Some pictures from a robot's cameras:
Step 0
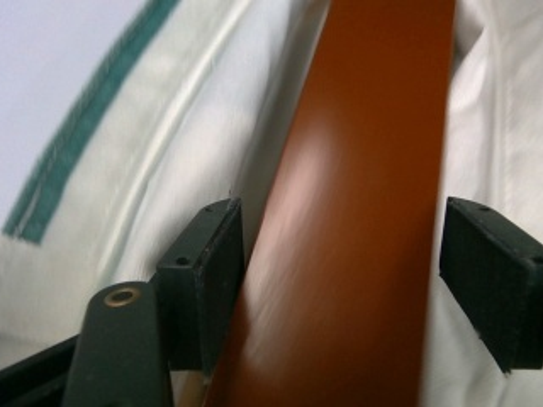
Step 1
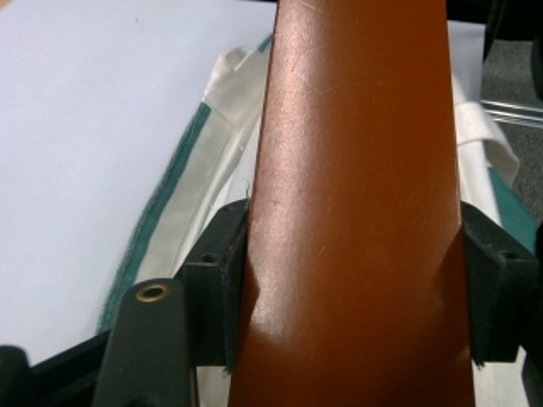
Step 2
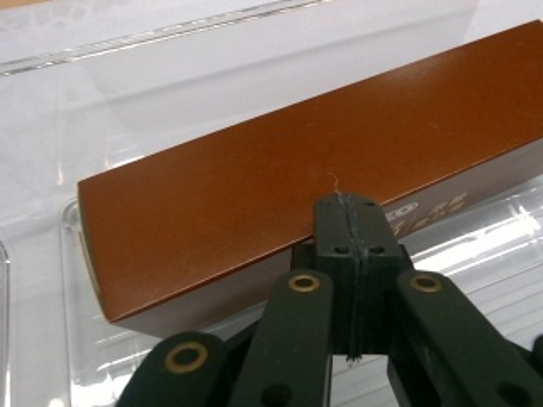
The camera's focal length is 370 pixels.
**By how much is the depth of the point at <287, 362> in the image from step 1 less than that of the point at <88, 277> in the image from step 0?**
0.084 meters

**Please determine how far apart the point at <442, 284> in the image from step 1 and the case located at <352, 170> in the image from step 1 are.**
0.033 meters

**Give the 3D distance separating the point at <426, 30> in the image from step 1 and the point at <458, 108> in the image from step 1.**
0.122 meters

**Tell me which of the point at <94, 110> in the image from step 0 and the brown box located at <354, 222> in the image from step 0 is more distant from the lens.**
the point at <94, 110> in the image from step 0

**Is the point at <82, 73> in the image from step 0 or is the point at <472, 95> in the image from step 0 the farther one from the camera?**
the point at <82, 73> in the image from step 0

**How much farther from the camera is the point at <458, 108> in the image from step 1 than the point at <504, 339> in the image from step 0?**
0.135 meters

